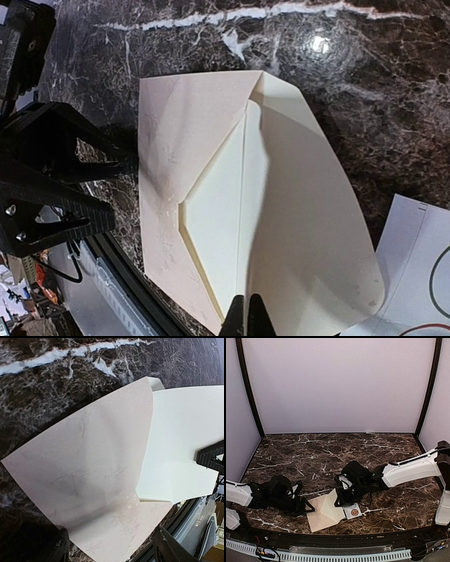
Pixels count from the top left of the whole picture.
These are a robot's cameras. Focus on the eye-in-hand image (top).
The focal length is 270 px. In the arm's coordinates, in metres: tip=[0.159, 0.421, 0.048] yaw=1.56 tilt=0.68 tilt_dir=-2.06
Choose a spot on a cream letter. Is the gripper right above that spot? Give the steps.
Cream letter: pixel (222, 215)
Going straight down, the gripper lands at: (287, 270)
Gap right in the image ≈ -0.040 m
Gap up in the image ≈ 0.020 m
Image right, in the arm's axes = (cos(yaw), sin(yaw)) = (cos(1.56), sin(1.56)) = (0.011, 1.000)
Image up, in the arm's axes = (-sin(yaw), cos(yaw)) = (-1.000, 0.011)
Move = gap right · image right + gap up · image up = -0.040 · (0.011, 1.000) + 0.020 · (-1.000, 0.011) = (-0.020, -0.040) m
Target = tip + move = (0.159, 0.421) + (-0.020, -0.040) = (0.139, 0.381) m
Distance to move = √((-0.020)² + (-0.040)²) = 0.045 m
Lined up (within 0.02 m)? 0.045 ≥ 0.02, so no
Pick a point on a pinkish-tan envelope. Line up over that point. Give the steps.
Pinkish-tan envelope: pixel (158, 160)
Going straight down, the gripper lands at: (287, 270)
Gap right in the image ≈ -0.097 m
Gap up in the image ≈ 0.046 m
Image right, in the arm's axes = (cos(yaw), sin(yaw)) = (cos(1.56), sin(1.56)) = (0.011, 1.000)
Image up, in the arm's axes = (-sin(yaw), cos(yaw)) = (-1.000, 0.011)
Move = gap right · image right + gap up · image up = -0.097 · (0.011, 1.000) + 0.046 · (-1.000, 0.011) = (-0.047, -0.096) m
Target = tip + move = (0.159, 0.421) + (-0.047, -0.096) = (0.112, 0.325) m
Distance to move = √((-0.047)² + (-0.096)²) = 0.107 m
Already lined up (within 0.02 m)? 0.107 ≥ 0.02, so no
